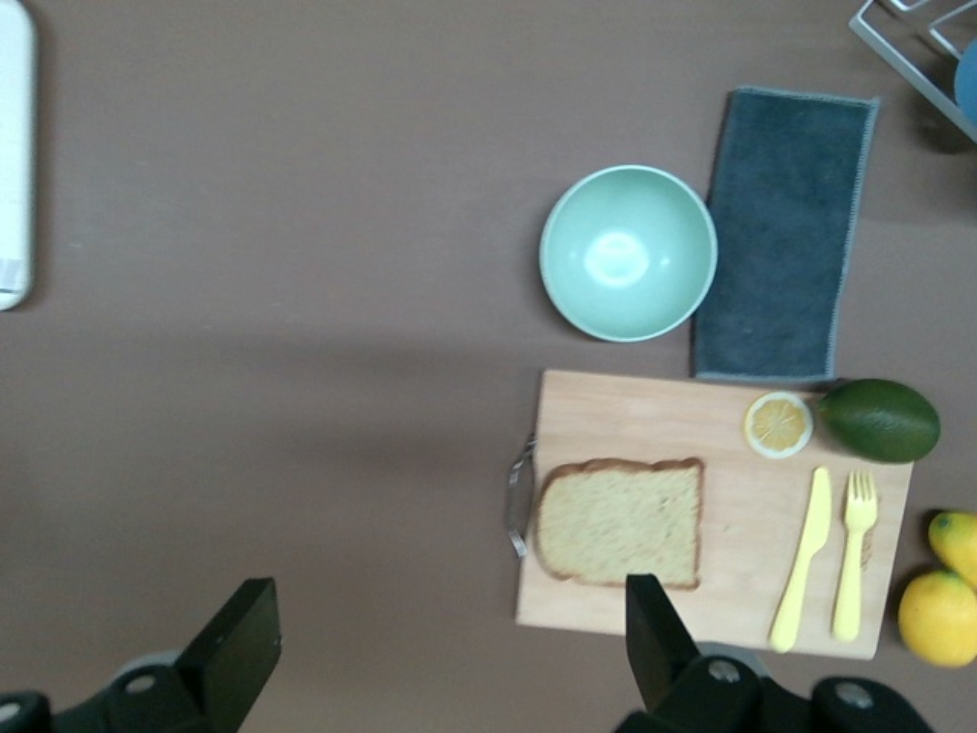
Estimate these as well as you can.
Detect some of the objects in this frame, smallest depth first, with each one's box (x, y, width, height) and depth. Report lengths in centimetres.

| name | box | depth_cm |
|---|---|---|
| green avocado | [817, 379, 123, 84] | 44.8 |
| dark blue cloth | [693, 87, 185, 295] | 48.9 |
| mint green bowl | [540, 165, 177, 177] | 49.3 |
| yellow lemon | [898, 570, 79, 97] | 49.7 |
| yellow lemon | [743, 391, 71, 67] | 50.8 |
| bread slice | [536, 458, 169, 131] | 51.1 |
| yellow fork | [832, 472, 46, 169] | 51.3 |
| wooden cutting board | [518, 371, 395, 287] | 52.1 |
| yellow knife | [769, 467, 63, 187] | 53.2 |

